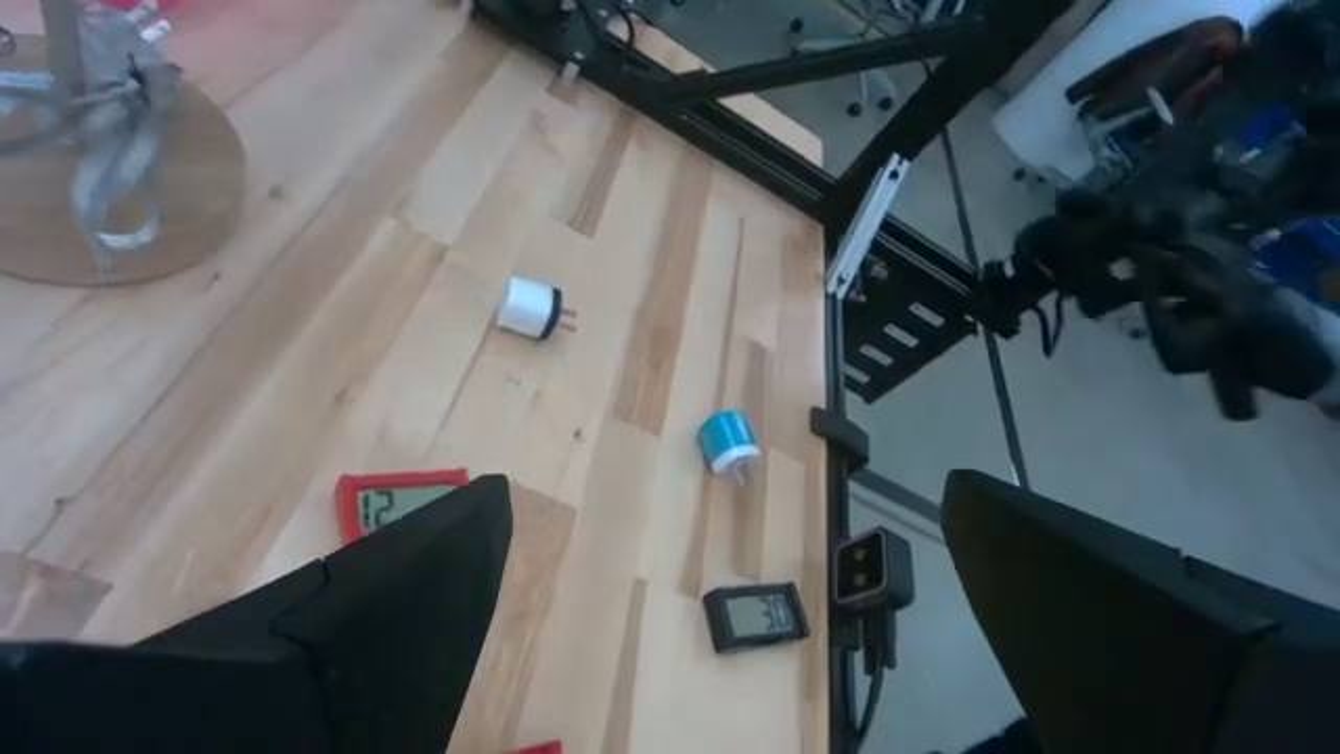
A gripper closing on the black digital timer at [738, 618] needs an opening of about 3.5 centimetres.
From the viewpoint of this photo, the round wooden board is 35.4 centimetres away.
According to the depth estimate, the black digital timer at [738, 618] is 40.4 centimetres from the camera.
